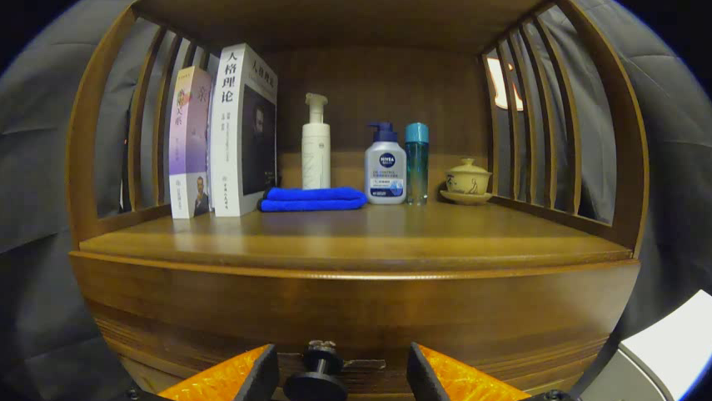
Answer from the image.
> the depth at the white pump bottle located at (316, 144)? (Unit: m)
0.390 m
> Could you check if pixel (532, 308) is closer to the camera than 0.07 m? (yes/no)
no
